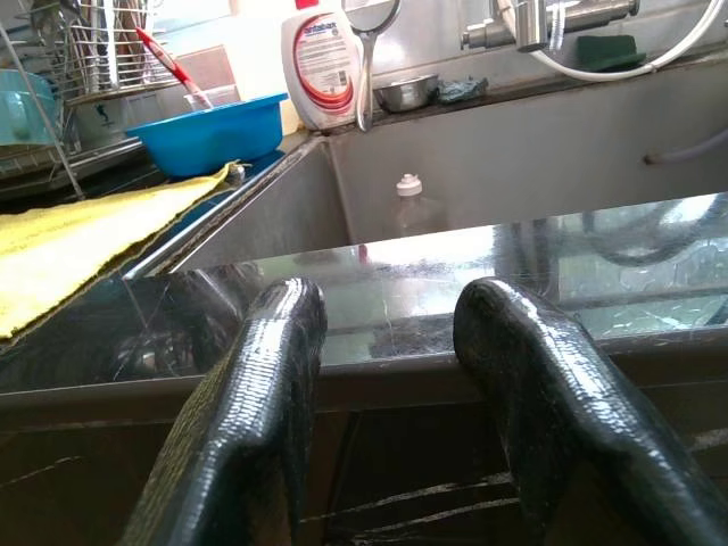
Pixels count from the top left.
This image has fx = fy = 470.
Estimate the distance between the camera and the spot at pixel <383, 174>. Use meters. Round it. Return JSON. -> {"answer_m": 0.59}
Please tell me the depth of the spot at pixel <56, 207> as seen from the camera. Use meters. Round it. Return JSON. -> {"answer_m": 0.43}
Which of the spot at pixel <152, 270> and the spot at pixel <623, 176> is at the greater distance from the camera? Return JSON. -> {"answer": "spot at pixel <623, 176>"}
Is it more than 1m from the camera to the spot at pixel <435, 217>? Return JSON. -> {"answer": false}
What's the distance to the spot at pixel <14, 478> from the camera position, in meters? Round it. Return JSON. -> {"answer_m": 0.15}
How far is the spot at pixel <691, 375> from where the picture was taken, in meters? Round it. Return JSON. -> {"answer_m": 0.10}
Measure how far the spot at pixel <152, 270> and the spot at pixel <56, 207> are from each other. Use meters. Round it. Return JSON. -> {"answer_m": 0.27}
